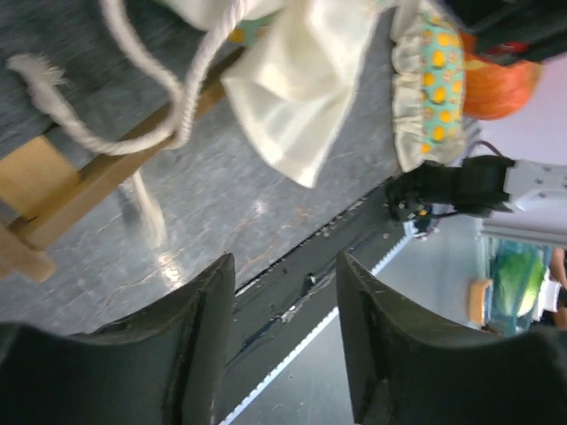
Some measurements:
Would the surface at (39, 15) be farther from the viewpoint than the surface at (279, 270)?
no

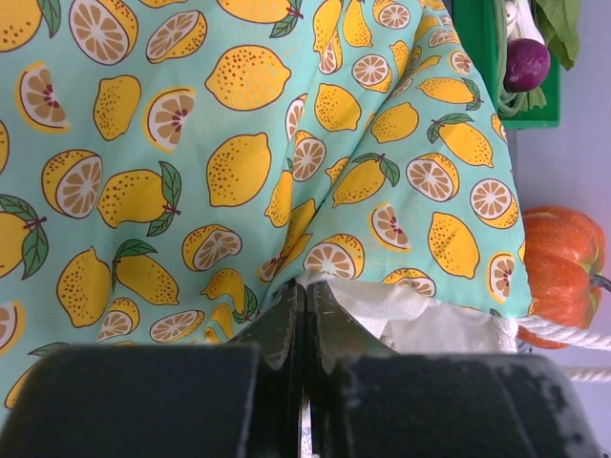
Would the surface at (495, 217) be farther from the viewpoint than the surface at (235, 49)?
yes

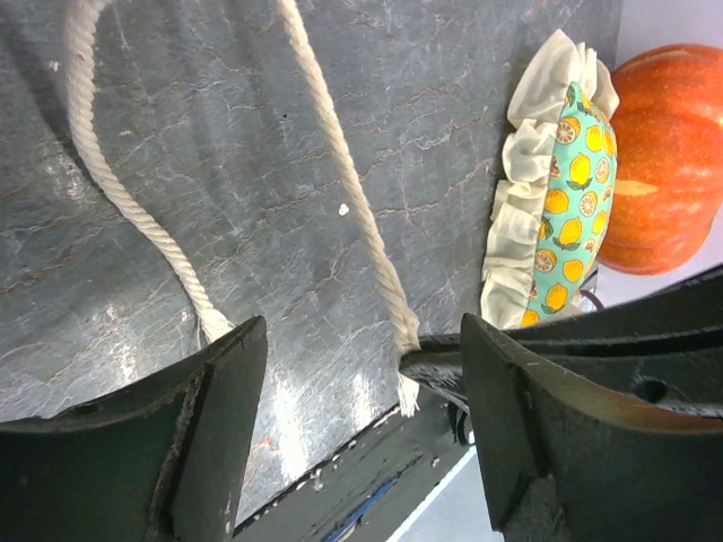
Would the surface at (111, 518) be farther from the viewpoint than the surface at (27, 256)?
no

